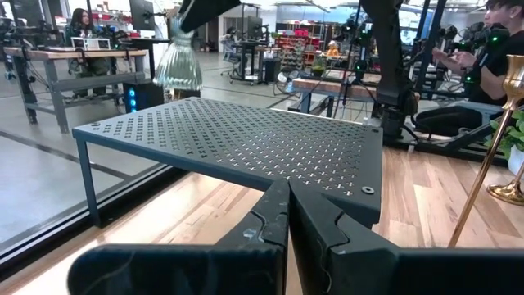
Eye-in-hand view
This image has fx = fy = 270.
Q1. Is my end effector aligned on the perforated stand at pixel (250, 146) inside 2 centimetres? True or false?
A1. false

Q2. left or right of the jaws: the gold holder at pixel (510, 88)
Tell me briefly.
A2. Right, I think.

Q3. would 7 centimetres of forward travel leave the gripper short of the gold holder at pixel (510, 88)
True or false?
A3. true

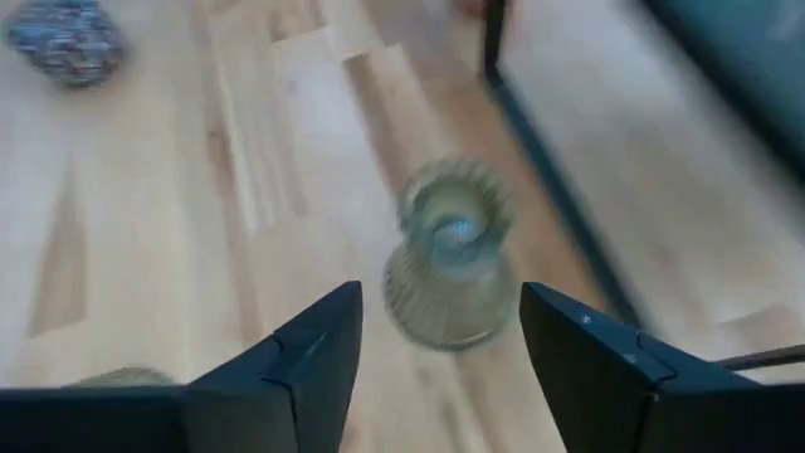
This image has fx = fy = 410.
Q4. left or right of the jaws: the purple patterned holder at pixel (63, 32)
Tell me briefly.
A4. Left, I think.

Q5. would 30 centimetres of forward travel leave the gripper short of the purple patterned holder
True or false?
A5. false

